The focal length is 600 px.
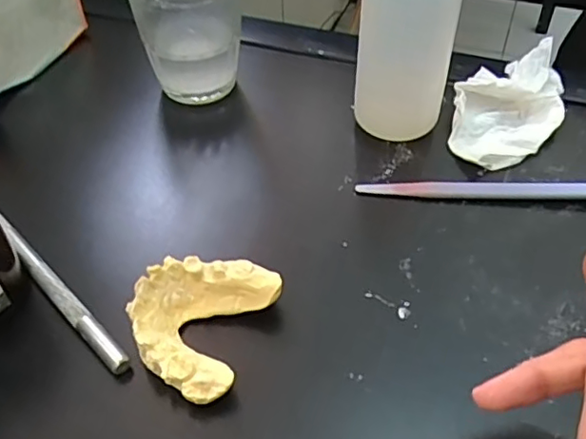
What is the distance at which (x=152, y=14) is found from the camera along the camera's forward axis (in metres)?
0.307

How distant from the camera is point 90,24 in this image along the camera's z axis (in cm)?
41.7

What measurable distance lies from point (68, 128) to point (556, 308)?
32.6cm

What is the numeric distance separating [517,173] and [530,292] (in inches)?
3.11

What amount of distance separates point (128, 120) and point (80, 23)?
7.5 centimetres

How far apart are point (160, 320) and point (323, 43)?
0.231 meters

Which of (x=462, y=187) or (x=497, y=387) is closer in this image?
(x=497, y=387)

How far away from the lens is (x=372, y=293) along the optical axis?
25.6 centimetres

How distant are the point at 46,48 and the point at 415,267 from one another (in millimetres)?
273

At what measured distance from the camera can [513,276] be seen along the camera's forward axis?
26.1 cm

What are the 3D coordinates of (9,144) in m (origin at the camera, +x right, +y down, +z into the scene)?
(-0.178, -0.047, 0.375)

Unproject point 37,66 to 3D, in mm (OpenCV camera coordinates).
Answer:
(-161, -97, 376)

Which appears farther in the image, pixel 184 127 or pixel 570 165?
pixel 184 127

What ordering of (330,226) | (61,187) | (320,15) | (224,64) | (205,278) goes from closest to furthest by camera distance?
1. (205,278)
2. (330,226)
3. (224,64)
4. (61,187)
5. (320,15)

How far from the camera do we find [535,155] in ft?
1.037

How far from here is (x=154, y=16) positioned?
307mm

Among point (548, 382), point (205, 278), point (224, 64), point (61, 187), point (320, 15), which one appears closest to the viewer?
point (548, 382)

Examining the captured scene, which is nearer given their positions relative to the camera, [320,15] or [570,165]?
[570,165]

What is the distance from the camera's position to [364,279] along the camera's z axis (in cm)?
26.2

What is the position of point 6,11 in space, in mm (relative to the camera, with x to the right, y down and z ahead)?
(-167, -121, 347)

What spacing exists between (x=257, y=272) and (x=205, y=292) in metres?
0.023

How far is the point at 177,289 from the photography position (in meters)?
0.244

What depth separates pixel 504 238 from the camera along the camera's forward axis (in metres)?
0.277
